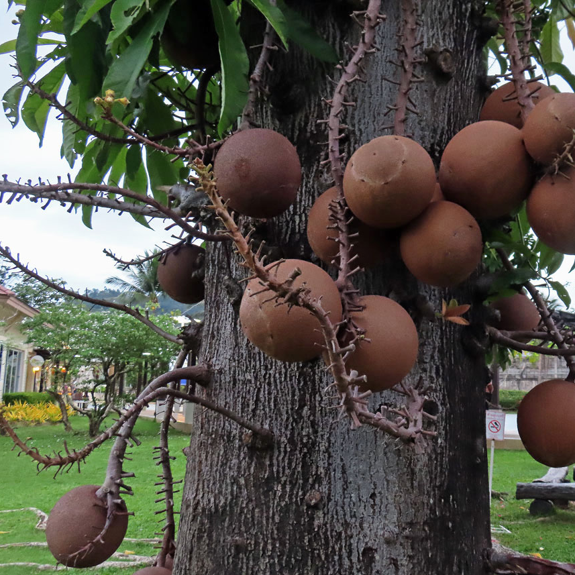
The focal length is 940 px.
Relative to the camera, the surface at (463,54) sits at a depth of 1.74 metres.
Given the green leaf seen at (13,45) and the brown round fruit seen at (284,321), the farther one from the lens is the green leaf.
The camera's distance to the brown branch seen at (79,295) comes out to 1.78 metres.
